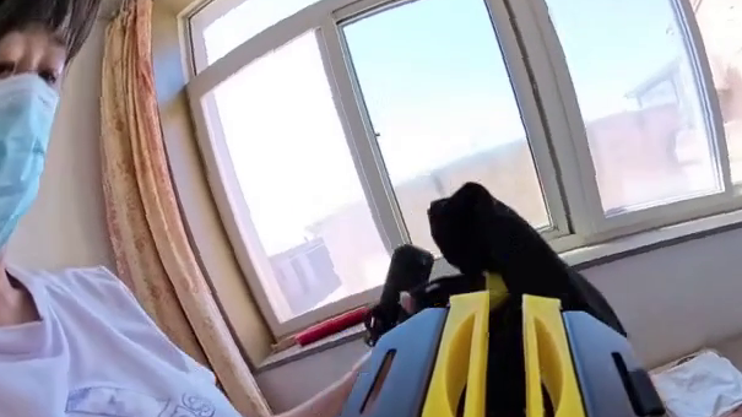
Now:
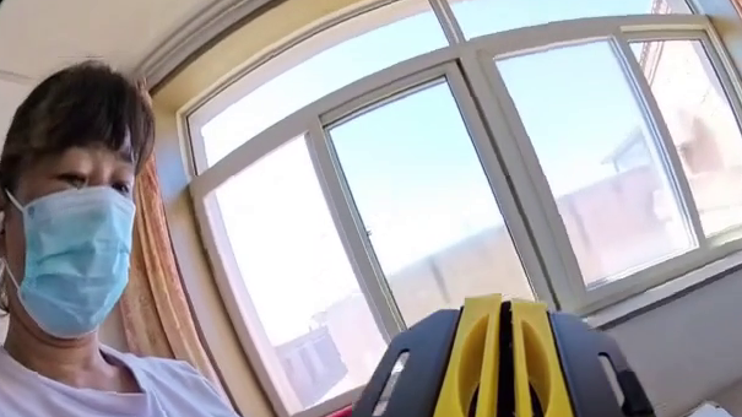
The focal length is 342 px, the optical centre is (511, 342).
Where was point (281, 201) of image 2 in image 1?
[285, 100]
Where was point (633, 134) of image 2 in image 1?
[664, 71]
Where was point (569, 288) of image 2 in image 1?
[586, 212]
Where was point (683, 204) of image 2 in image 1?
[715, 145]
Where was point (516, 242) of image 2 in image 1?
[537, 158]
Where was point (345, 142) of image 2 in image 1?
[358, 42]
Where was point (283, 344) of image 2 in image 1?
[277, 253]
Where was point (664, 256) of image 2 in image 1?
[686, 195]
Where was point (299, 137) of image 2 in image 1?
[309, 33]
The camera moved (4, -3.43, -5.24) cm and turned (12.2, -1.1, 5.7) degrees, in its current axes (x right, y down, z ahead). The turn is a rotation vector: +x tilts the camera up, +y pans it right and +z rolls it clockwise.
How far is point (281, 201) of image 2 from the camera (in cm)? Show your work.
In image 1: (285, 100)
Lens distortion: too large to triangulate
Estimated depth: about 134.3 cm
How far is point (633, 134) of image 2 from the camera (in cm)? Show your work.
In image 1: (664, 71)
Lens distortion: too large to triangulate
Estimated depth: about 153.7 cm
